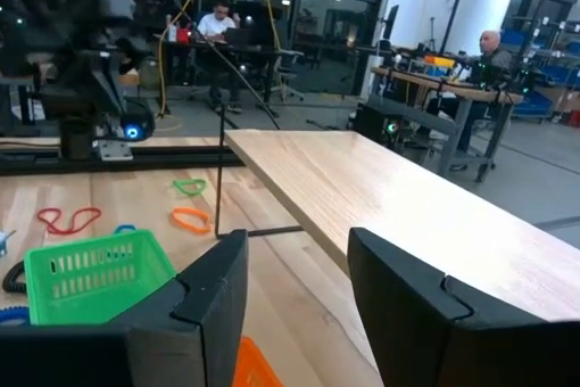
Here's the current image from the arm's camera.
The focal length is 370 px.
**What side-to-side motion aligns the claw with the green tray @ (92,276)?
a: left by 19 centimeters
b: right by 19 centimeters**
a

**The green tray: how far in front of the fingers, along the direction the hand points?
a: 66 centimeters
b: 116 centimeters
c: 21 centimeters
d: 38 centimeters**
c

**Do the fingers need to come up or go down in the wrist cam's view to aim at the green tray?
a: down
b: up**
a

